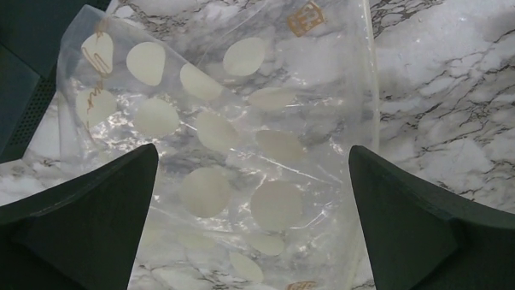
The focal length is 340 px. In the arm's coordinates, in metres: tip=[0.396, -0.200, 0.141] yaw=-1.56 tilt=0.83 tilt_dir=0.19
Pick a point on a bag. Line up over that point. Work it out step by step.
Bag: at (254, 135)
Where the gripper would land: (269, 138)
Error right in the picture ≈ -0.010 m
Error up in the picture ≈ 0.001 m
Picture right, in the arm's axes = (cos(yaw), sin(yaw)) = (cos(-1.56), sin(-1.56)) = (0.011, -1.000)
Picture up, in the arm's axes = (-sin(yaw), cos(yaw)) = (1.000, 0.011)
Move = error right * picture right + error up * picture up = -0.010 * (0.011, -1.000) + 0.001 * (1.000, 0.011) = (0.001, 0.010) m
New position = tip + move = (0.396, -0.200) + (0.001, 0.010) = (0.397, -0.190) m
Length of the move = sqrt(0.001^2 + 0.010^2) = 0.010 m
Already lined up (within 0.02 m)? 0.010 < 0.02, so yes
